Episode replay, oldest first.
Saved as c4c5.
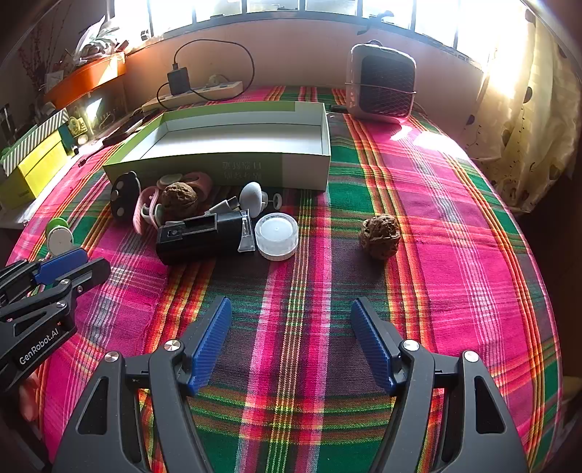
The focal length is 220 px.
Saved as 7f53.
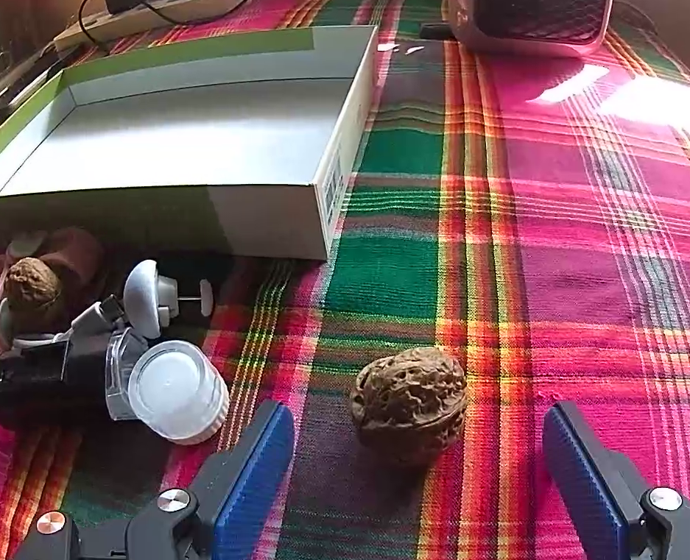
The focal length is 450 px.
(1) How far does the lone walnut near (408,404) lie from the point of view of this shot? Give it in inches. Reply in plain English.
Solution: The range from the camera to the lone walnut near (408,404) is 3.9 inches.
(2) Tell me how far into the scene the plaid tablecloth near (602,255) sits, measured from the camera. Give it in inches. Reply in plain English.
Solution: The plaid tablecloth near (602,255) lies at roughly 6.0 inches from the camera.
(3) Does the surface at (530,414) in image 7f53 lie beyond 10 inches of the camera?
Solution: No
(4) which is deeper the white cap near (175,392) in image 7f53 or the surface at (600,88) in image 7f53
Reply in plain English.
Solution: Of the pair the white cap near (175,392) in image 7f53 and the surface at (600,88) in image 7f53, the one farther out is the surface at (600,88) in image 7f53.
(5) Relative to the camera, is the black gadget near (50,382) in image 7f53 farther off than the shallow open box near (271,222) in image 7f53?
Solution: No
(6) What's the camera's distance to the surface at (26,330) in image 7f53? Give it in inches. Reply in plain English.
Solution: The depth of the surface at (26,330) in image 7f53 is 5.8 inches.
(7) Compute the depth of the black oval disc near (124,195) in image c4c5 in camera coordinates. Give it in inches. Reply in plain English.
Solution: The z-distance from the camera to the black oval disc near (124,195) in image c4c5 is 6.3 inches.
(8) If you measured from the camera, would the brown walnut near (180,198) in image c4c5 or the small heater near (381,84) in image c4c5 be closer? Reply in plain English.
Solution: Looking at the brown walnut near (180,198) in image c4c5 and the small heater near (381,84) in image c4c5, the camera sits closer to the brown walnut.
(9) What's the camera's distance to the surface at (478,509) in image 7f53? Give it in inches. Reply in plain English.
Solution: The range from the camera to the surface at (478,509) in image 7f53 is 4.1 inches.
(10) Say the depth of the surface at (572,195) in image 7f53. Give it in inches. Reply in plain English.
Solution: Looking through the camera, the surface at (572,195) in image 7f53 is about 6.9 inches away.
